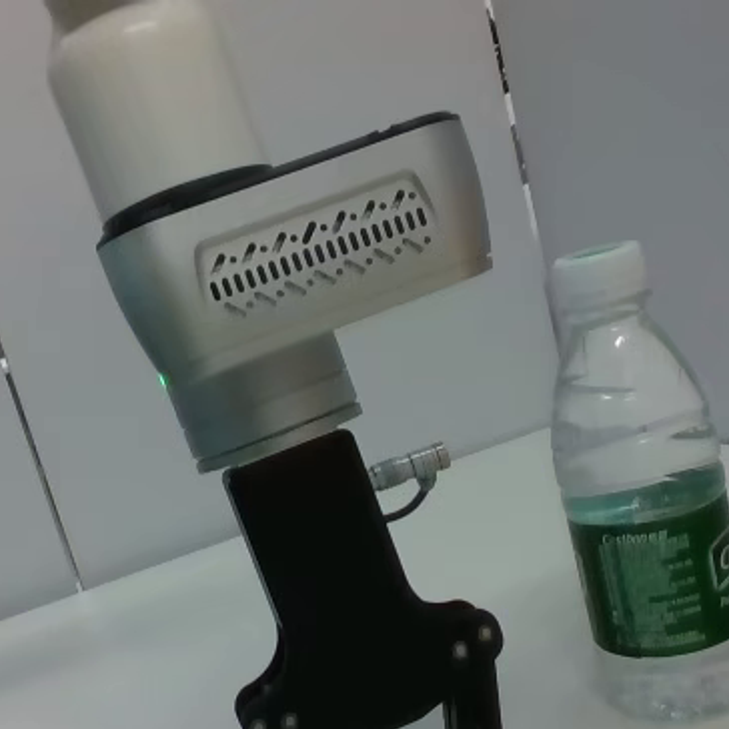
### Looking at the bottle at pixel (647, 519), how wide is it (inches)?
In reality, the bottle at pixel (647, 519) is 2.3in wide.

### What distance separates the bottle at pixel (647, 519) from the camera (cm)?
The bottle at pixel (647, 519) sits 43.8cm from the camera.

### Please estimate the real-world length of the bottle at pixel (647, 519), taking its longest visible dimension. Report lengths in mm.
The overall length of the bottle at pixel (647, 519) works out to 178mm.

